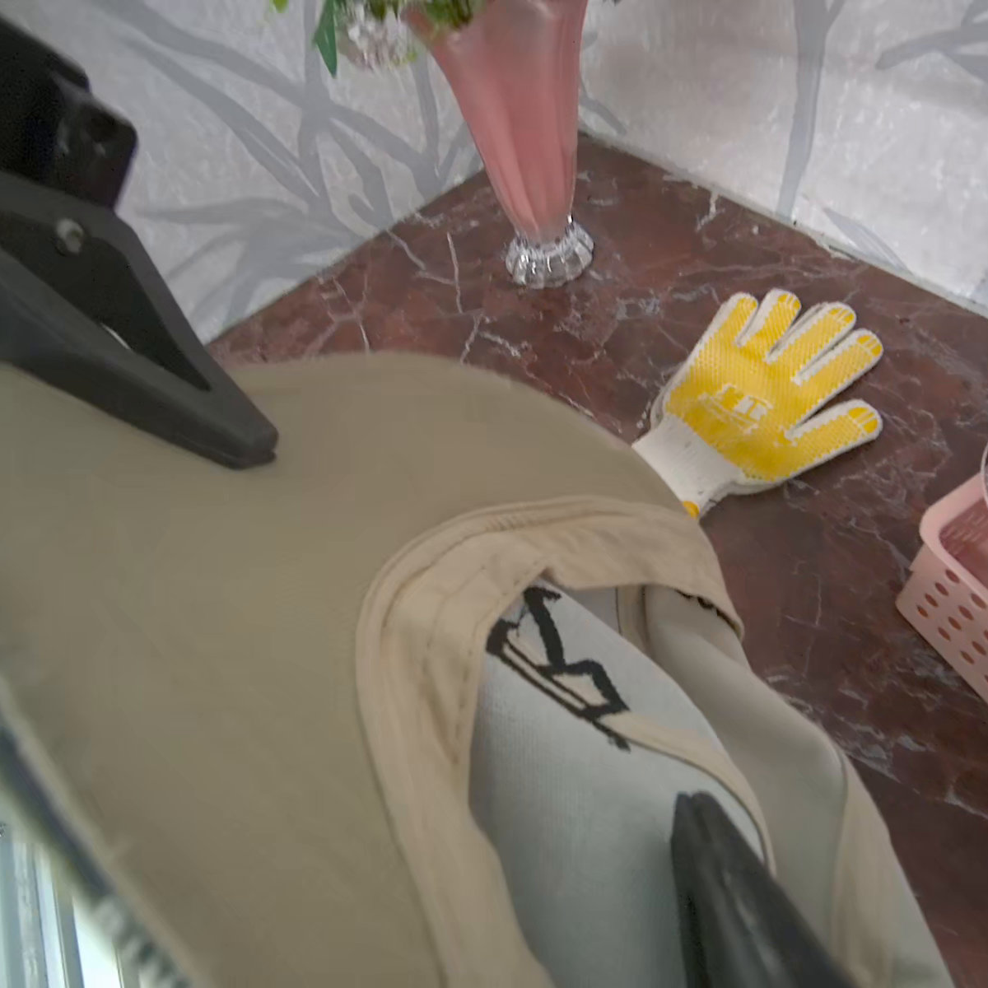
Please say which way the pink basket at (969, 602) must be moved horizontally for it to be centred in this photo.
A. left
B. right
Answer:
A
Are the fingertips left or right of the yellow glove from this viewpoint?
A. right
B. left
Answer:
B
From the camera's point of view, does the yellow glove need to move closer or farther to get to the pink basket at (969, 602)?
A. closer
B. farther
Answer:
A
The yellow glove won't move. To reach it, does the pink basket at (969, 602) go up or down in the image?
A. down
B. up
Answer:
B
